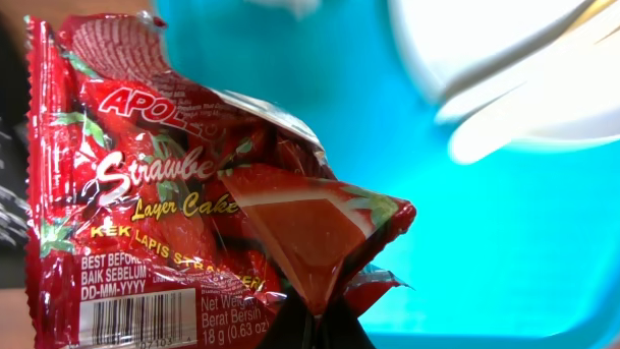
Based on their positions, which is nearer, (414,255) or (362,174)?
(362,174)

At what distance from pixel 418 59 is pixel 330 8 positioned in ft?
0.177

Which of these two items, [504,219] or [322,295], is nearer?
[322,295]

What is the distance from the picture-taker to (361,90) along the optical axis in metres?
0.191

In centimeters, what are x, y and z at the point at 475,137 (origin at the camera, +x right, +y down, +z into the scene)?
(8.5, -1.9, 16.6)

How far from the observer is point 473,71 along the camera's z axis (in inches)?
6.78

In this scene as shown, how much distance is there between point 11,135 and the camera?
0.738 ft

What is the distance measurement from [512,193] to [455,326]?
129 mm

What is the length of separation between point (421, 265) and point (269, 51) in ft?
0.602

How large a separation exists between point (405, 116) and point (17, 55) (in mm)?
235

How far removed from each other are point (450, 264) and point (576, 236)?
86 mm

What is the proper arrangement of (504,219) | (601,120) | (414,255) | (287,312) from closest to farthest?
(287,312) < (601,120) < (504,219) < (414,255)

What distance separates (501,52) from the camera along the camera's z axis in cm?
16.9

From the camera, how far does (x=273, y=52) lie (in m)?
0.185

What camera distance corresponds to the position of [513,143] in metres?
0.197

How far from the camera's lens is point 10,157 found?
0.232 metres

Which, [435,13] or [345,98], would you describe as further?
[345,98]

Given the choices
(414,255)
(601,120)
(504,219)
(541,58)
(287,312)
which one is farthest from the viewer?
(414,255)

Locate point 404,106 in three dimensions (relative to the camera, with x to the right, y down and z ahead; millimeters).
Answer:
(56, -40, 193)

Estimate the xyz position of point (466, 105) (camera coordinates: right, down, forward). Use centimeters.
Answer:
(7.8, -3.4, 16.2)

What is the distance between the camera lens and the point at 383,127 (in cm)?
20.0

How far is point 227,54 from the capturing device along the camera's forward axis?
0.616 ft

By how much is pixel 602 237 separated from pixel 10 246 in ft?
1.467
